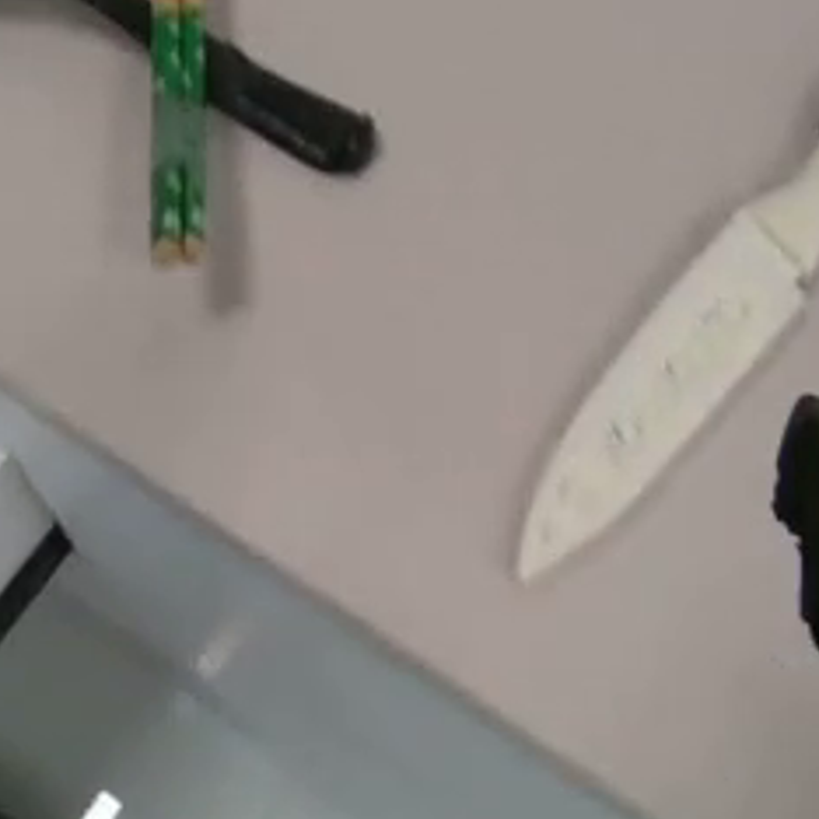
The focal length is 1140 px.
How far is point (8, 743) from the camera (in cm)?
102.2
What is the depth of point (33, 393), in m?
0.29
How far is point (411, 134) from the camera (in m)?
0.31
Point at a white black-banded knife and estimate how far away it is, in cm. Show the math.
Location: (733, 306)
Opposite edges: (706, 250), (789, 320)
Apparent span = √((789 - 706)² + (320 - 250)²) = 109 px
Actual span ≈ 2.8 cm
Depth = focal length · actual span / apparent span = 1140 · 2.8 / 109 = 29.3 cm
